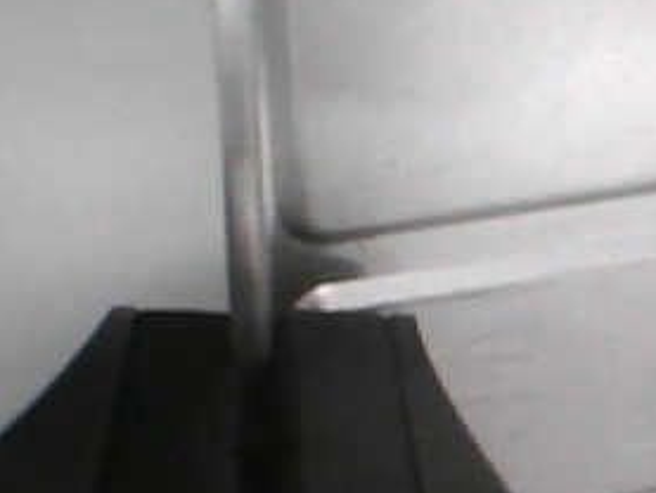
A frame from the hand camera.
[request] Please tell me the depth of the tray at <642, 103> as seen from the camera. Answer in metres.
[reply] 0.152
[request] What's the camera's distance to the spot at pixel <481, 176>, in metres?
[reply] 0.149
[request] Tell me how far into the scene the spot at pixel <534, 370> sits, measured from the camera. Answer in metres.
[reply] 0.158
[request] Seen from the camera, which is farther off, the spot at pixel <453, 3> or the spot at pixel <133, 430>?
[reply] spot at pixel <453, 3>
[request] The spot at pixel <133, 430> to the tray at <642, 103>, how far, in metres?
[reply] 0.086
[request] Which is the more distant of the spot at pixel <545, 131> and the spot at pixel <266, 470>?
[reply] spot at pixel <545, 131>
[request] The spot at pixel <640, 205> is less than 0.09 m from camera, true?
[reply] nope
